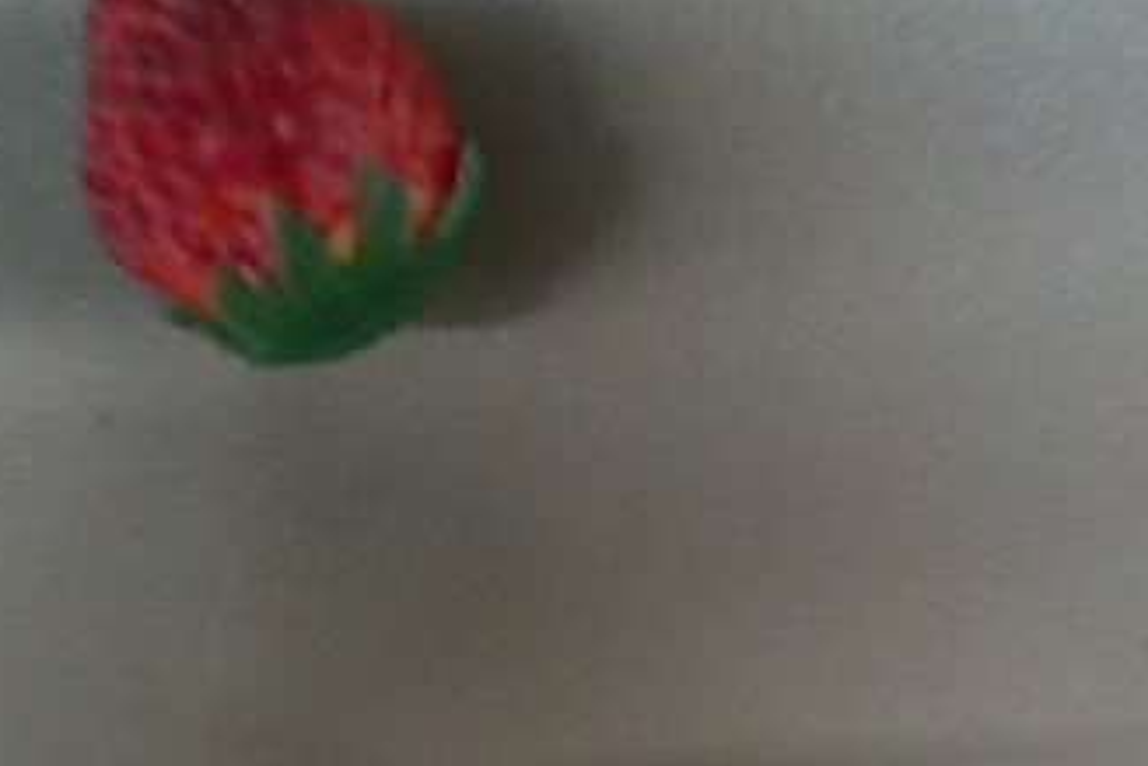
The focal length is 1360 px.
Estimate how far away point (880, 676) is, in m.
0.142
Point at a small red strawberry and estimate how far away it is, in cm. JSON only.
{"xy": [278, 173], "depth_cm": 9.9}
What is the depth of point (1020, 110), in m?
0.121
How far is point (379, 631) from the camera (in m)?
0.142
